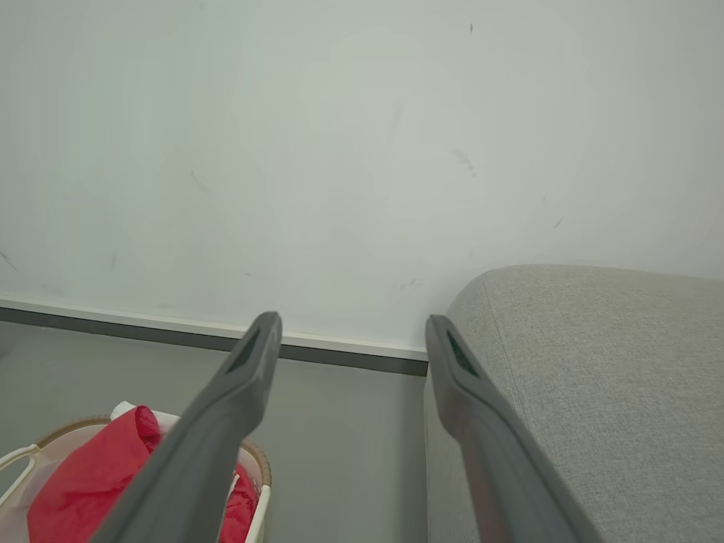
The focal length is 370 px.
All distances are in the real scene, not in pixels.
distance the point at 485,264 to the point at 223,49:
0.511m
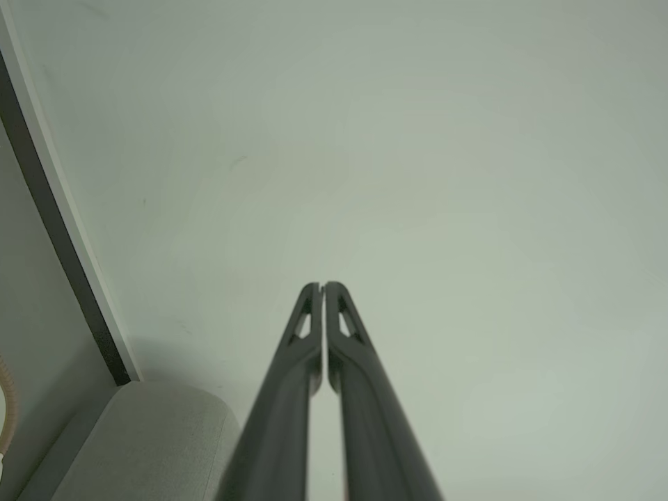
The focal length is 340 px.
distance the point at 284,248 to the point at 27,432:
0.565m
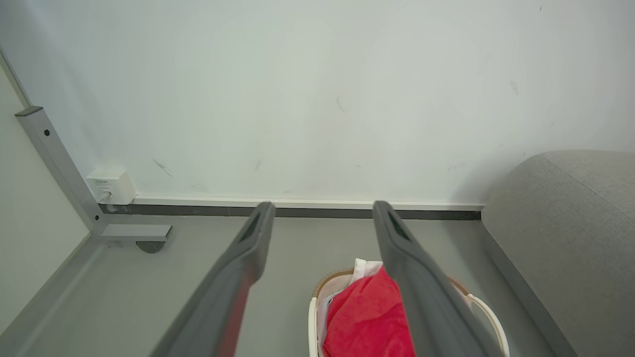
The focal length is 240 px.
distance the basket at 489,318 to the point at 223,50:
0.715m
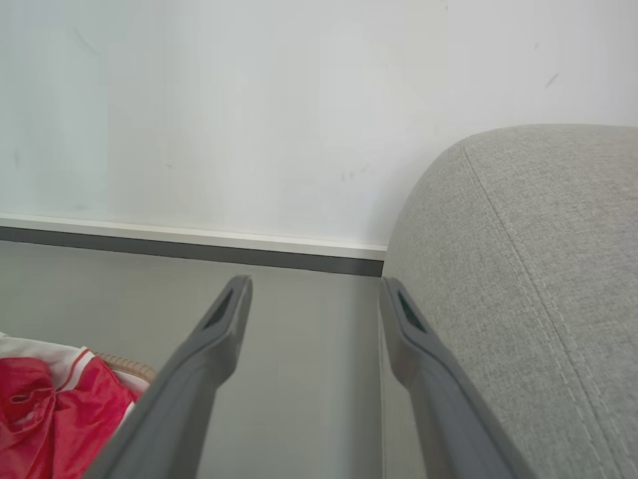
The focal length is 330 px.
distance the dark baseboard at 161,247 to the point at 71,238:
0.188m
